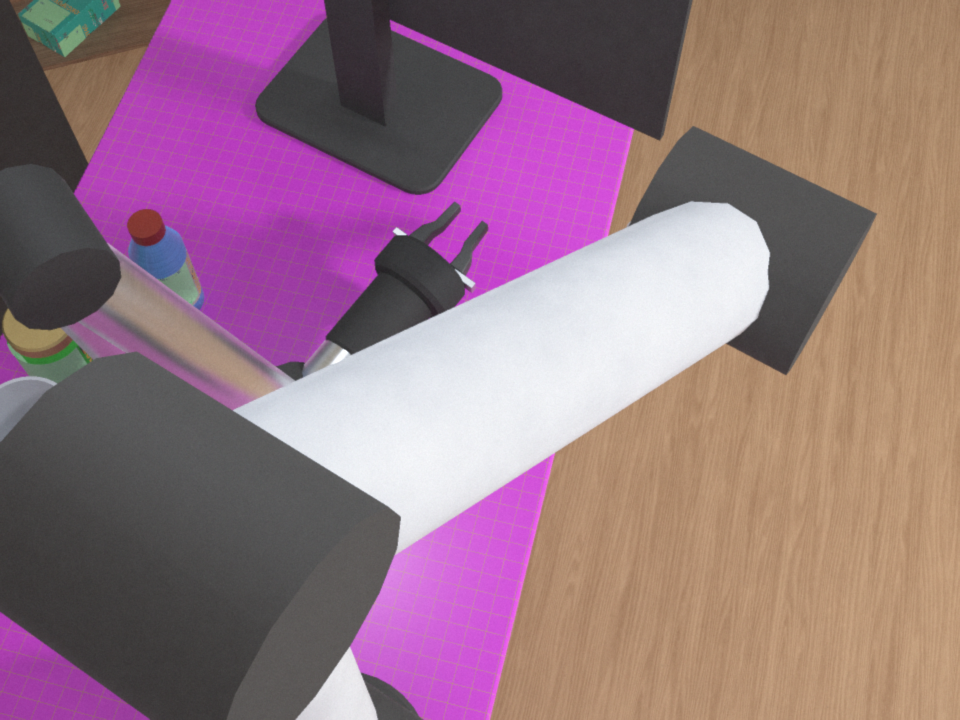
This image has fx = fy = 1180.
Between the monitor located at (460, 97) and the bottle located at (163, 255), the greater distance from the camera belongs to the monitor.
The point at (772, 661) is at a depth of 181.6 centimeters.
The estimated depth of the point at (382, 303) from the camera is 100.3 centimeters.
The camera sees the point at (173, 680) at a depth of 39.0 centimeters.
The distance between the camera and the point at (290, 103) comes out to 121.9 centimeters.
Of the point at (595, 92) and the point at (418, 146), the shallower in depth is the point at (595, 92).
